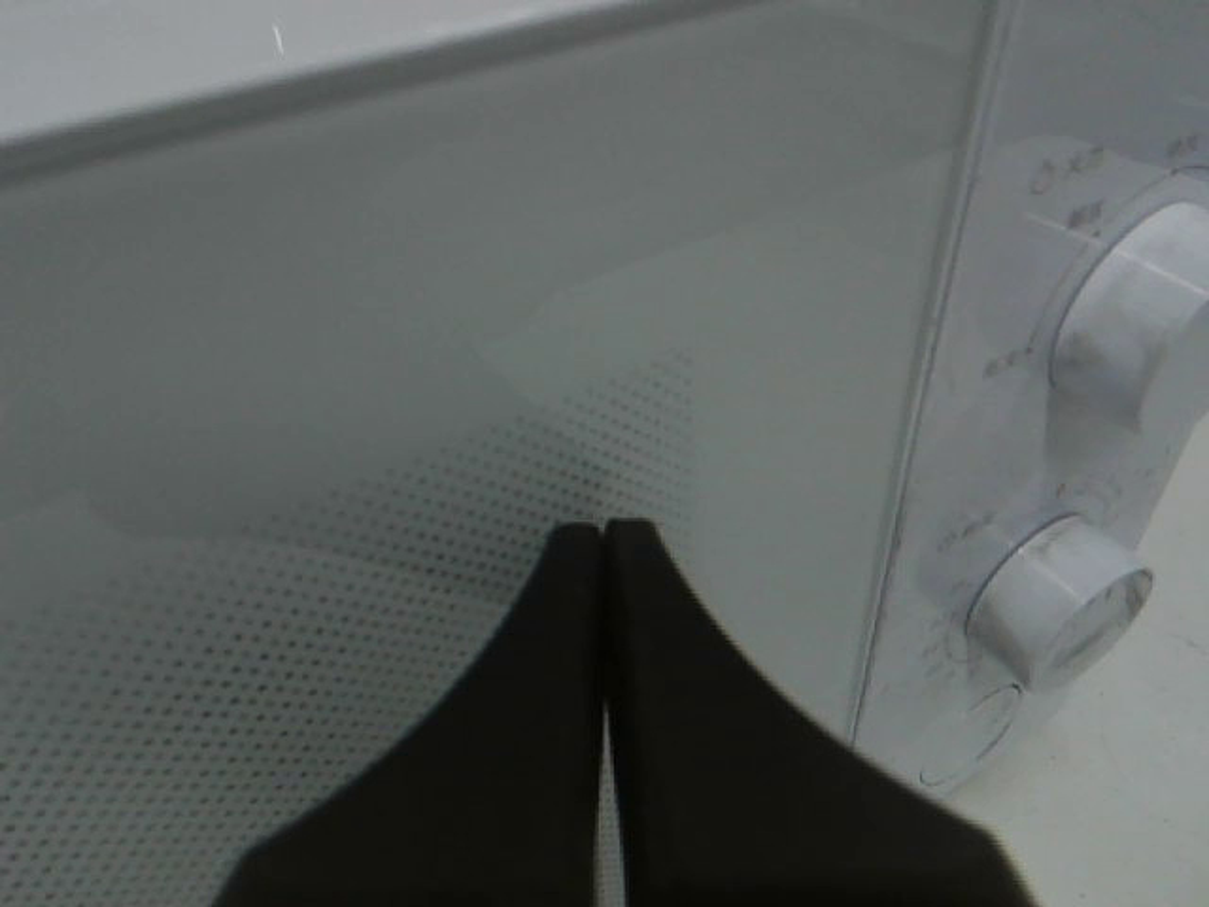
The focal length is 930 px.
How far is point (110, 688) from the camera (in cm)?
9.6
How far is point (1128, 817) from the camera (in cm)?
27.1
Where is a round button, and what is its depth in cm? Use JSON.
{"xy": [1072, 586], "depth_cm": 18.5}
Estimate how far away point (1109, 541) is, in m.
0.194
